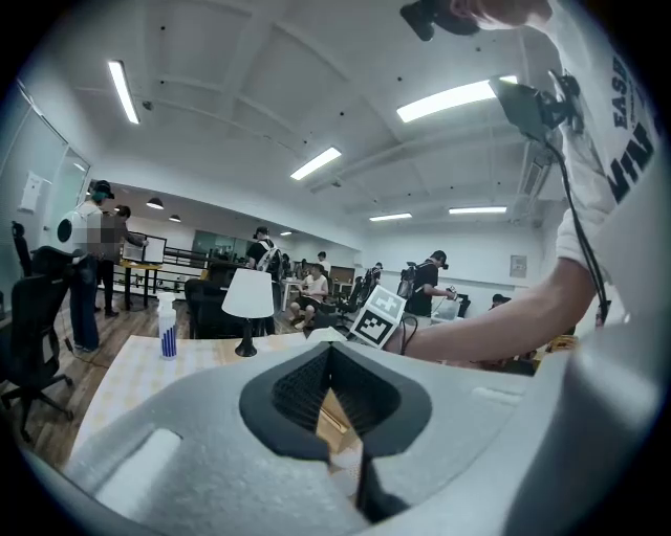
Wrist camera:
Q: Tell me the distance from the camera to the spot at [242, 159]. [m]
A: About 2.94 metres.
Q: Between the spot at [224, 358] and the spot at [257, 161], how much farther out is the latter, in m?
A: About 2.67 metres.
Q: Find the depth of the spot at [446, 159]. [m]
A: About 2.24 metres.
